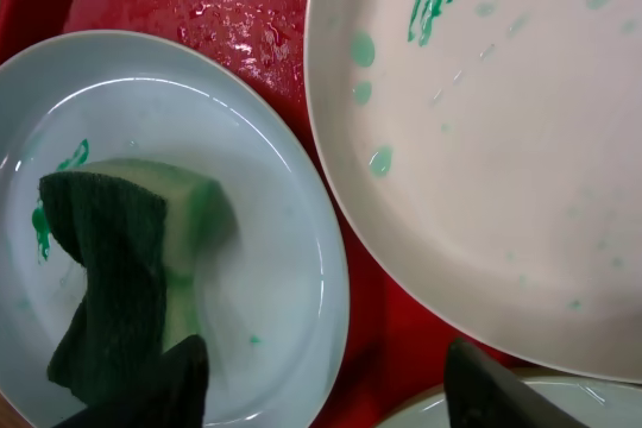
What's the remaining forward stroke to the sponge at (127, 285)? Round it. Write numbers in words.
Five centimetres
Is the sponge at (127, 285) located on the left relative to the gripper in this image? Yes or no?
Yes
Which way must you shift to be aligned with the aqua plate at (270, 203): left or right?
Left
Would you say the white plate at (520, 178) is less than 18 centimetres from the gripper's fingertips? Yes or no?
Yes
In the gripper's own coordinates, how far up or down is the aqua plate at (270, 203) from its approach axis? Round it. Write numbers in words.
One centimetre up
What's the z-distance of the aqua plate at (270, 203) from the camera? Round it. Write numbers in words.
Fifteen centimetres
